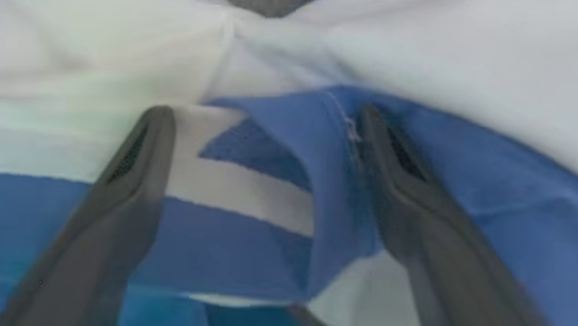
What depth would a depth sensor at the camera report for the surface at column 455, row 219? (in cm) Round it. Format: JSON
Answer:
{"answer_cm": 8}
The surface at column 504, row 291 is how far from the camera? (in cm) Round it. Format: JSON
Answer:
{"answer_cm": 7}
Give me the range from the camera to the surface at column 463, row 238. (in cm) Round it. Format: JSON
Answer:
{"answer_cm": 8}
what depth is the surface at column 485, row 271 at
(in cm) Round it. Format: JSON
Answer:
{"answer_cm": 7}
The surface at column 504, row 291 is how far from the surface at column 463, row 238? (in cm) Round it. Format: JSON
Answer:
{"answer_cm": 1}
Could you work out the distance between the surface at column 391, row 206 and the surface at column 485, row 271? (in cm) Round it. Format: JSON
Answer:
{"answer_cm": 2}
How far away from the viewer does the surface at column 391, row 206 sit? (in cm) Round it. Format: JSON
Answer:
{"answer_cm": 9}
